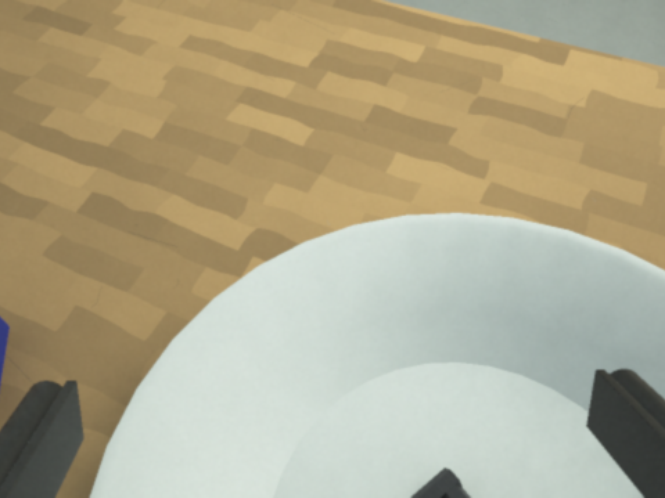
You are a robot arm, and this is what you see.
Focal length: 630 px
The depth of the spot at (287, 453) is 150 millimetres.
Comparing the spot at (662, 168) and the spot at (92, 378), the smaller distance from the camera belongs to the spot at (92, 378).
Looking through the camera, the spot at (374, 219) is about 196 millimetres away.
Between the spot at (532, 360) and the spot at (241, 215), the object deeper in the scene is the spot at (241, 215).
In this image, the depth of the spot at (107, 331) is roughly 175 millimetres.
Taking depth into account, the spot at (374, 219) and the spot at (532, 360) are 63 millimetres apart.
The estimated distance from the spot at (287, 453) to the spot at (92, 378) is 58 millimetres.
